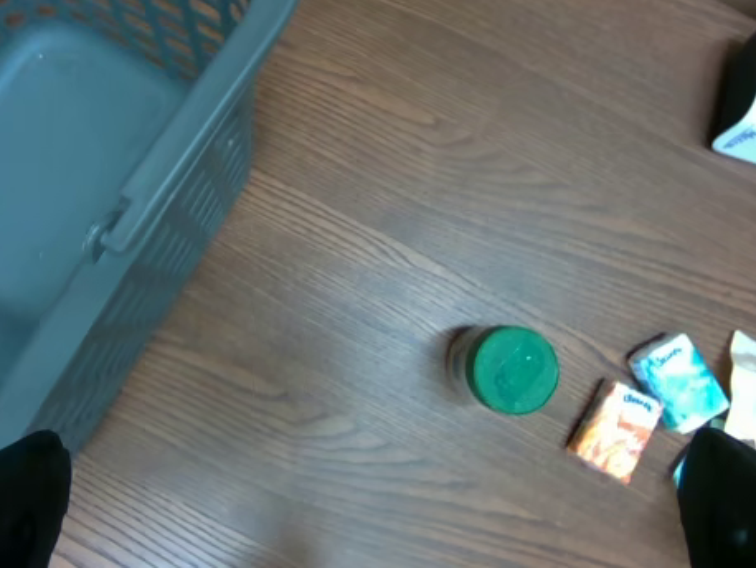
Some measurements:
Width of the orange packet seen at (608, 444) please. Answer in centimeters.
Looks like 5.5 cm.

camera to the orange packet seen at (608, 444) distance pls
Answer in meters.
Its depth is about 0.452 m.

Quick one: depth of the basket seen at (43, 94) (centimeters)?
Somewhere near 47.5 cm.

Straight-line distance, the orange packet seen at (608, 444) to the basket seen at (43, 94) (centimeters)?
They're about 58.0 cm apart.

